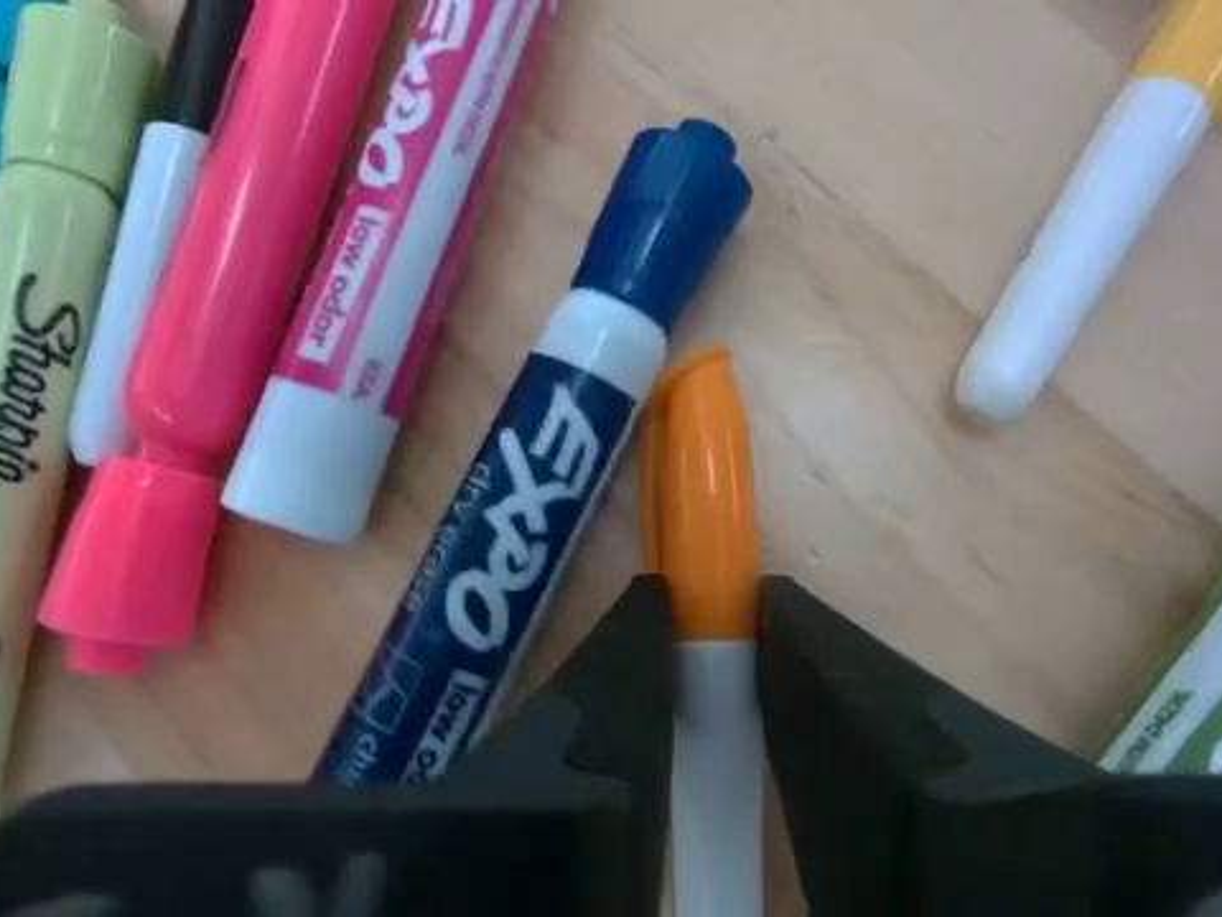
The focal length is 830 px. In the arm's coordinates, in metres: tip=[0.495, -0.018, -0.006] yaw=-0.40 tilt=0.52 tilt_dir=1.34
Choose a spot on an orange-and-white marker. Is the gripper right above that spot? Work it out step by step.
Orange-and-white marker: pixel (1205, 59)
Where the gripper would land: (715, 601)
Gap right in the picture ≈ 0.067 m
Gap up in the picture ≈ 0.072 m
Picture right, in the arm's axes = (cos(yaw), sin(yaw)) = (cos(-0.40), sin(-0.40)) = (0.921, -0.389)
Picture up, in the arm's axes = (-sin(yaw), cos(yaw)) = (0.389, 0.921)
Move = gap right · picture right + gap up · picture up = 0.067 · (0.921, -0.389) + 0.072 · (0.389, 0.921) = (0.090, 0.040) m
Target = tip + move = (0.495, -0.018) + (0.090, 0.040) = (0.585, 0.022) m
Distance to move = √(0.090² + 0.040²) = 0.098 m
Lined up (within 0.02 m)? 0.098 ≥ 0.02, so no
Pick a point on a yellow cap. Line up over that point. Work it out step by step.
Yellow cap: pixel (701, 546)
Where the gripper would land: (715, 601)
Gap right in the picture ≈ -0.001 m
Gap up in the picture ≈ 0.007 m
Picture right, in the arm's axes = (cos(yaw), sin(yaw)) = (cos(-0.40), sin(-0.40)) = (0.921, -0.389)
Picture up, in the arm's axes = (-sin(yaw), cos(yaw)) = (0.389, 0.921)
Move = gap right · picture right + gap up · picture up = -0.001 · (0.921, -0.389) + 0.007 · (0.389, 0.921) = (0.002, 0.007) m
Target = tip + move = (0.495, -0.018) + (0.002, 0.007) = (0.497, -0.011) m
Distance to move = √(0.002² + 0.007²) = 0.007 m
Lined up to begin with (within 0.02 m)? 0.007 < 0.02, so yes
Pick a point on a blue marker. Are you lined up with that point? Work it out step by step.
Blue marker: pixel (464, 625)
Where the gripper would land: (715, 601)
Gap right in the picture ≈ -0.029 m
Gap up in the picture ≈ -0.003 m
Picture right, in the arm's axes = (cos(yaw), sin(yaw)) = (cos(-0.40), sin(-0.40)) = (0.921, -0.389)
Picture up, in the arm's axes = (-sin(yaw), cos(yaw)) = (0.389, 0.921)
Move = gap right · picture right + gap up · picture up = -0.029 · (0.921, -0.389) + (-0.003) · (0.389, 0.921) = (-0.028, 0.009) m
Target = tip + move = (0.495, -0.018) + (-0.028, 0.009) = (0.467, -0.009) m
Distance to move = √((-0.028)² + 0.009²) = 0.029 m
Lined up (within 0.02 m)? 0.029 ≥ 0.02, so no
